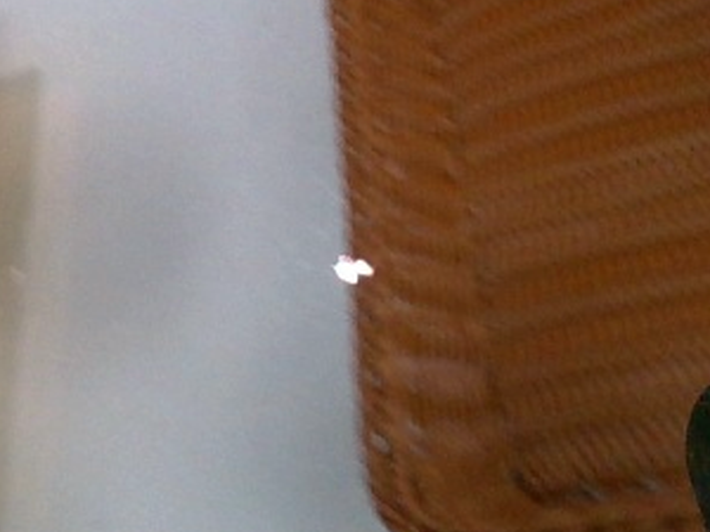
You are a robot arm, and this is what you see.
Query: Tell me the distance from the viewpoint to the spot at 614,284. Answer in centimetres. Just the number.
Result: 41.1
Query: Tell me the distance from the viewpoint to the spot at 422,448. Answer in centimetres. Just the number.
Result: 36.8
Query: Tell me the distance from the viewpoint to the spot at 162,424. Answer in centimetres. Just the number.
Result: 49.8
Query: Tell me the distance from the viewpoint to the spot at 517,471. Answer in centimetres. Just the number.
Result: 38.7
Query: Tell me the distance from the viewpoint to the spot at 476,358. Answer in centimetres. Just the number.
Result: 40.6
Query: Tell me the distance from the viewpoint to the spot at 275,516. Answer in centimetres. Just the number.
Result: 44.2
